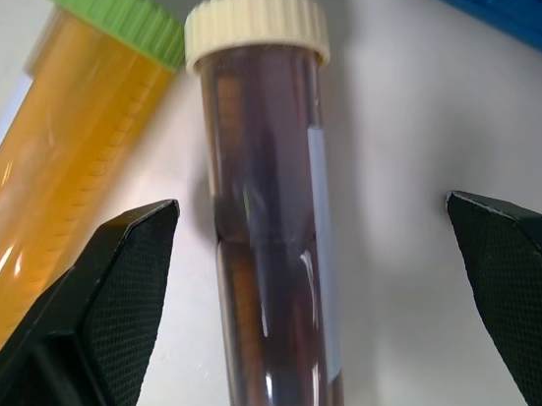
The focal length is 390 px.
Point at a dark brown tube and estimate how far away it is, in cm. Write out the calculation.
Location: (267, 236)
Edges: (213, 203), (328, 199)
Apparent size = sqrt((328 - 213)**2 + (203 - 199)**2) = 115 px
Physical size ~ 2.7 cm
Distance from the camera = focal length * physical size / apparent size = 390 * 2.7 / 115 = 9.2 cm
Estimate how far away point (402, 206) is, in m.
0.108
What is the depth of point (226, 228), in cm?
9.2
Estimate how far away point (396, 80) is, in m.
0.109
